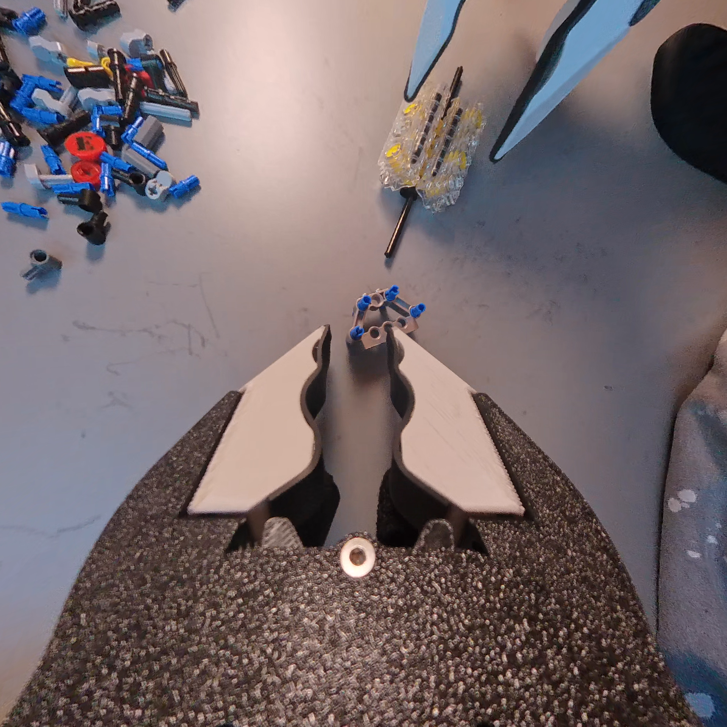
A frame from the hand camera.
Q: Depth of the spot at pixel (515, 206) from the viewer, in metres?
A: 0.209 metres
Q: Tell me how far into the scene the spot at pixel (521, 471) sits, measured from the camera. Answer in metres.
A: 0.072 metres
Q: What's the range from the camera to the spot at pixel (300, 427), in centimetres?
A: 8.3 centimetres
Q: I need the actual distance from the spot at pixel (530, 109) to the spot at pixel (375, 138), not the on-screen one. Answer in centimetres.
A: 8.7 centimetres
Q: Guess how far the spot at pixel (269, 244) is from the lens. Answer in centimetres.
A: 16.8 centimetres
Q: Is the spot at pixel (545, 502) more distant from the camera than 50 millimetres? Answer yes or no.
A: yes
